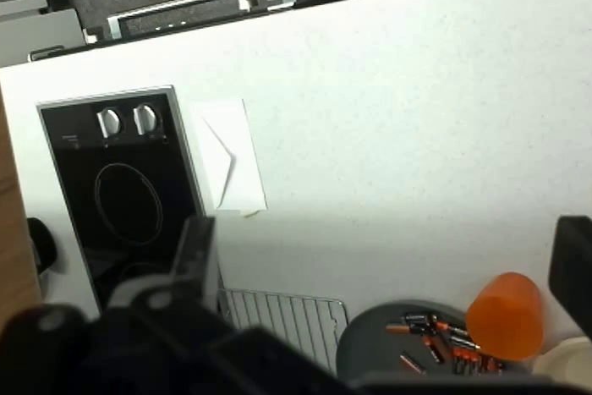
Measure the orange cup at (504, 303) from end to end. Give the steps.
Physical span ≈ 9.8 cm
Edges: (504, 272), (504, 360)
Span in pixels = 360 − 272 = 88 px
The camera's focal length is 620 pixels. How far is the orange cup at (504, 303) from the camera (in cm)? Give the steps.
Distance = focal length × physical span / span in pixels = 620 × 9.8 / 88 = 69.0 cm
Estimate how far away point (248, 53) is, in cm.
81.2
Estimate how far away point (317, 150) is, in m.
0.809
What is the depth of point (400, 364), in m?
0.839
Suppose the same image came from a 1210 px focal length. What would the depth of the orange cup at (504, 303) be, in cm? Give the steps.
Distance = focal length × physical span / span in pixels = 1210 × 9.8 / 88 = 134.8 cm
